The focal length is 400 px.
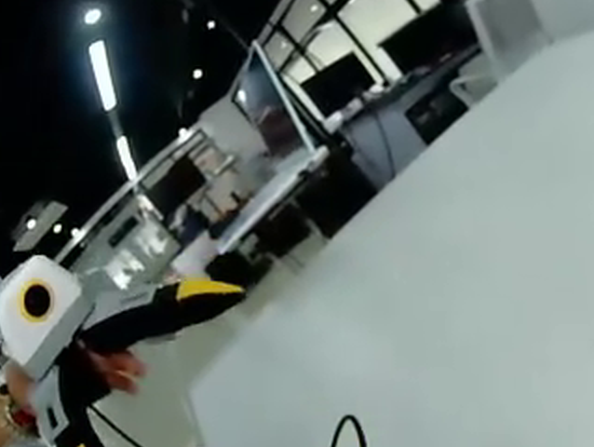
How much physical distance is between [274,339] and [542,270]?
12.77 inches

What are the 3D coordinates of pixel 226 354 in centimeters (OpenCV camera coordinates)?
(-10.6, 18.5, 53.9)

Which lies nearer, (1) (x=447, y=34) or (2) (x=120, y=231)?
(1) (x=447, y=34)

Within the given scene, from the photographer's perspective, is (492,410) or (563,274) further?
(563,274)

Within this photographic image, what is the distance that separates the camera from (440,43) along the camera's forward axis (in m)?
2.836

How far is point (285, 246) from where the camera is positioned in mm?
3780

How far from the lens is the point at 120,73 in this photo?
3.452 metres

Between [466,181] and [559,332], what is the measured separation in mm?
311

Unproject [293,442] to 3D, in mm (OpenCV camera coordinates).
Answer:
(-8, 170, 275)

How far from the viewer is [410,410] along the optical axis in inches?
8.76

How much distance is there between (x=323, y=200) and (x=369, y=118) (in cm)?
83.3

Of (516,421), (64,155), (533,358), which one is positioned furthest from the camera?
(64,155)

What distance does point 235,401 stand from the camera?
404 millimetres

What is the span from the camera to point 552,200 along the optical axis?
0.300 meters

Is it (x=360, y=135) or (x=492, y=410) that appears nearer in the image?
(x=492, y=410)

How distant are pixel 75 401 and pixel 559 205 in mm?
405

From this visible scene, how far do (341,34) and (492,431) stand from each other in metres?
4.390

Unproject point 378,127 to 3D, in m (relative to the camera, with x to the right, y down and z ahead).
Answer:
(0.435, -0.537, 2.101)

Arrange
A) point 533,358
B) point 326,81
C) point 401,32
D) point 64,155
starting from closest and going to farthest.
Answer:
point 533,358, point 326,81, point 401,32, point 64,155

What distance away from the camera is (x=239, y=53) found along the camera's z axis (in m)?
4.948

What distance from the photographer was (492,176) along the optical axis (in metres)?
0.429

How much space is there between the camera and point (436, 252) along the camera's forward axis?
371mm

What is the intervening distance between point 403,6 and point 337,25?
88.6cm
